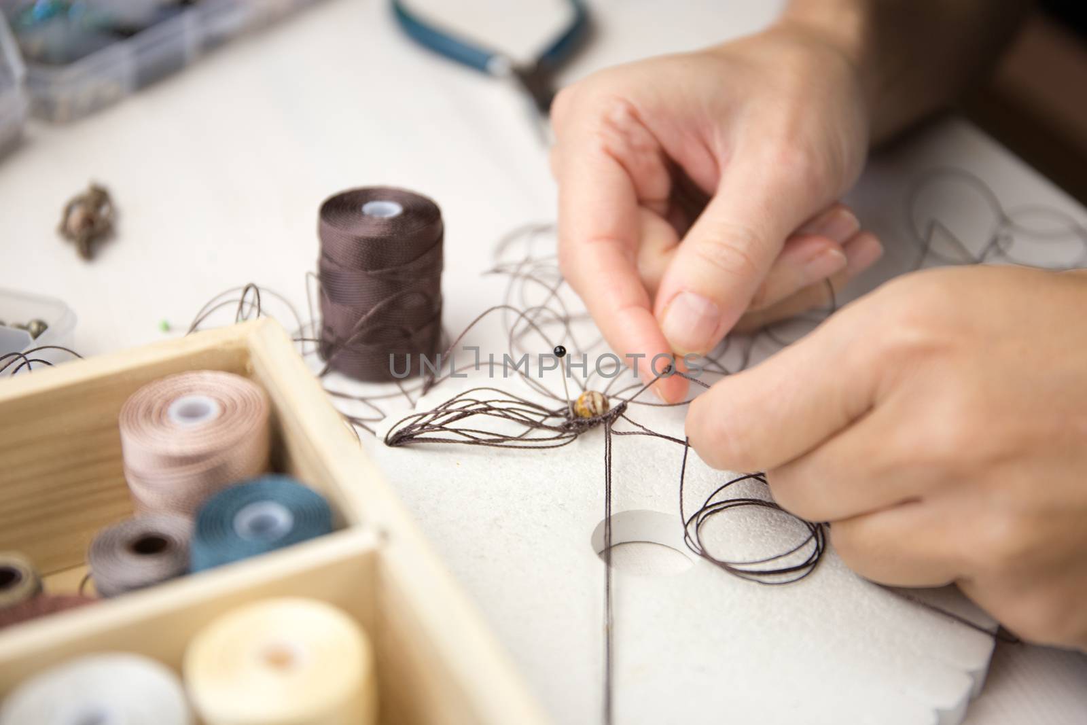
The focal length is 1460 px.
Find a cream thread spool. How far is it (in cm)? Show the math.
Position in the image: (193, 439)
Endpoints: (128, 480), (263, 393)
Size in pixels = √((263 − 128)² + (480 − 393)²) = 161 px
Actual size ≈ 4.1 cm
Distance from the camera = focal length × actual size ÷ size in pixels = 1460 × 4.1 ÷ 161 = 37.2 cm
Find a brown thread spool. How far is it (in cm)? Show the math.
Position in the image: (378, 280)
Endpoints: (376, 380), (383, 187)
Size in pixels = √((383 − 376)² + (380 − 187)²) = 193 px
Actual size ≈ 6.3 cm
Distance from the camera = focal length × actual size ÷ size in pixels = 1460 × 6.3 ÷ 193 = 47.7 cm
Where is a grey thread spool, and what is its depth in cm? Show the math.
Position in the image: (139, 554)
Endpoints: (90, 573), (191, 533)
Size in pixels = √((191 − 90)² + (573 − 533)²) = 109 px
Actual size ≈ 2.7 cm
Distance from the camera = focal length × actual size ÷ size in pixels = 1460 × 2.7 ÷ 109 = 36.2 cm
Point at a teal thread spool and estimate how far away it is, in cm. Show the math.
Position in the image: (257, 521)
Endpoints: (191, 541), (325, 500)
Size in pixels = √((325 − 191)² + (541 − 500)²) = 140 px
Actual size ≈ 3.4 cm
Distance from the camera = focal length × actual size ÷ size in pixels = 1460 × 3.4 ÷ 140 = 35.5 cm
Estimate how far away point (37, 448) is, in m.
0.378
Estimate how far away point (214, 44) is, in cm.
67.9
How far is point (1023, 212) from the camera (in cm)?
59.0
